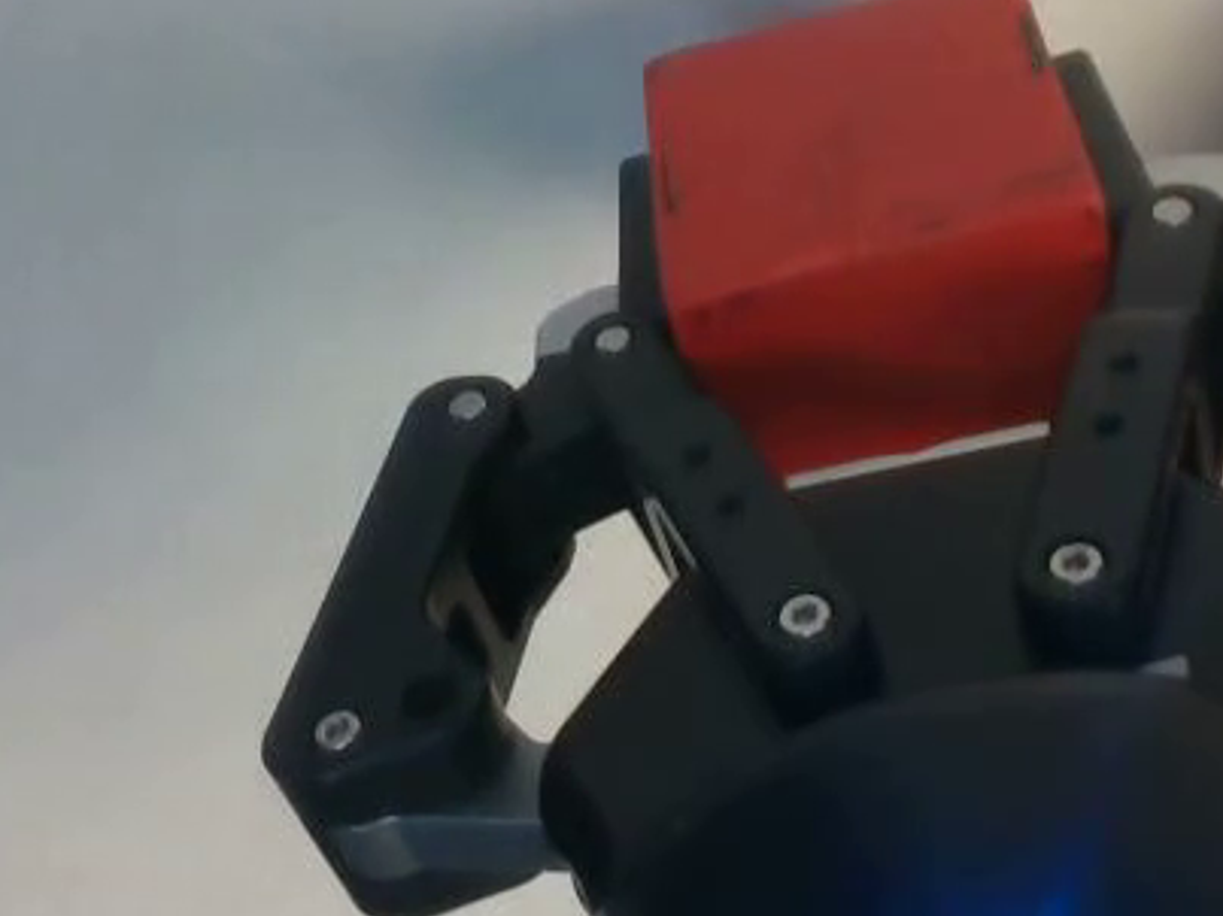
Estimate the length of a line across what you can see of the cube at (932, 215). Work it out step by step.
Real size ~ 4.3 cm
Edges: (661, 287), (1095, 172)
Size in the image = sqrt((1095 - 661)**2 + (287 - 172)**2) = 449 px
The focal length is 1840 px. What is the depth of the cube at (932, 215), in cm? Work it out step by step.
Distance from the camera = focal length * real size / size in the image = 1840 * 4.3 / 449 = 17.6 cm
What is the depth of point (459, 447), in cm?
18.1
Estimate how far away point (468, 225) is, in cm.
30.0
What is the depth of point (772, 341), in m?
0.182
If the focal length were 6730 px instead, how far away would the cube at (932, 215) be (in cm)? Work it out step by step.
Distance from the camera = focal length * real size / size in the image = 6730 * 4.3 / 449 = 64.5 cm
